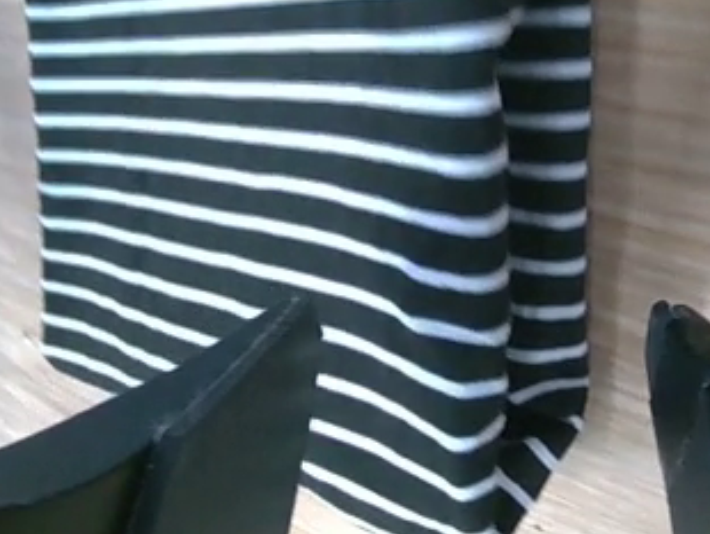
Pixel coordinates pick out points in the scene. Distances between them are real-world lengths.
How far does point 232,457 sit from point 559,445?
0.096m

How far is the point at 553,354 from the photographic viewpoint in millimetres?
177

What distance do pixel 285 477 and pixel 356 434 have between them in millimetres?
69

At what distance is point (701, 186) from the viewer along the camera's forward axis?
0.154 m

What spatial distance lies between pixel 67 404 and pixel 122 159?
0.133 m

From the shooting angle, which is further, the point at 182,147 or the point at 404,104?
the point at 182,147

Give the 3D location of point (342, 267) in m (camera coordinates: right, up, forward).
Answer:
(-0.002, 0.000, 0.196)

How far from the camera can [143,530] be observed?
3.21 inches

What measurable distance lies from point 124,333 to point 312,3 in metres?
0.124

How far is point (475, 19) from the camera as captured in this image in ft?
0.484

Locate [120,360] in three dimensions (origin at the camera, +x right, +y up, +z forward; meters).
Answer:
(-0.068, -0.027, 0.279)

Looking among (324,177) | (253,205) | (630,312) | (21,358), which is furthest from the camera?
(21,358)

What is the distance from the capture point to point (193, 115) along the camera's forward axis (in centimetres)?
23.0

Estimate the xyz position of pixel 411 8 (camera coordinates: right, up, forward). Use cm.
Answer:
(1.0, 4.5, 15.5)

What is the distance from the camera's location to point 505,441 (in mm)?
179

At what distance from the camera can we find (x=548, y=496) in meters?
0.201

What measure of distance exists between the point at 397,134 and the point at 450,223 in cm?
2.2

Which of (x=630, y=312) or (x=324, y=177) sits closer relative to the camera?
(x=630, y=312)

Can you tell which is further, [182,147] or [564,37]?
[182,147]

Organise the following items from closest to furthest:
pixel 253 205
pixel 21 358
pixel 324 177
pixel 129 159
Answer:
pixel 324 177 → pixel 253 205 → pixel 129 159 → pixel 21 358

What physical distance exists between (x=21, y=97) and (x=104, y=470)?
0.261m

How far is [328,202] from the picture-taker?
19.6 cm

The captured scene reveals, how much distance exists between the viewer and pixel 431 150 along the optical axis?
0.528 feet
